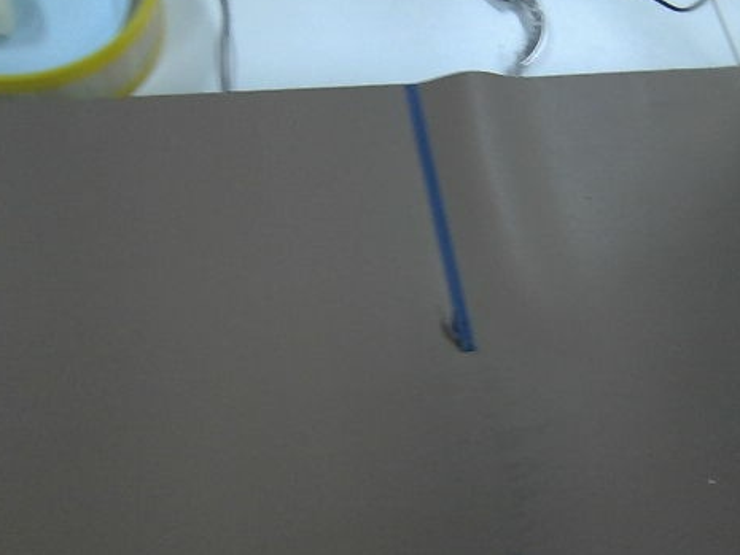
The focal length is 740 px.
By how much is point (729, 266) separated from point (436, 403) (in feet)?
0.86

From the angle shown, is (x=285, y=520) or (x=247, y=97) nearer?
(x=285, y=520)

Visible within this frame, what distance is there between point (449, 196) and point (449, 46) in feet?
0.86

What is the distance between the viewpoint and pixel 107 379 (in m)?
0.46

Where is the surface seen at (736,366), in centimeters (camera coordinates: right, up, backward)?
(26.5, -6.4, -51.9)

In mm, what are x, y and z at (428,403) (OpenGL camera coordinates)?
(38, -82, -476)

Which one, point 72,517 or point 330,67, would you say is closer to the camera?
point 72,517

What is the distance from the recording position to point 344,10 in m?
0.74

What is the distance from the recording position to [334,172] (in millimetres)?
539

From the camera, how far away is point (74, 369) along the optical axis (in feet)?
1.50

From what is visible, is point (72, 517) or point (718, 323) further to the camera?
point (718, 323)

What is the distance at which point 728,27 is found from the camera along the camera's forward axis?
0.81m

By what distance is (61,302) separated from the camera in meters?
0.47

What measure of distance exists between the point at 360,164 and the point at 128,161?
16.0 cm

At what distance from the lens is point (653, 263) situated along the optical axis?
0.55m

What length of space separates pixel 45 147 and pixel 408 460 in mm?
322

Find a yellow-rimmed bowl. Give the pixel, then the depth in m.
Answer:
[24,7], 0.629 m

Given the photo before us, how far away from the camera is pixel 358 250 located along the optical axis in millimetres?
516
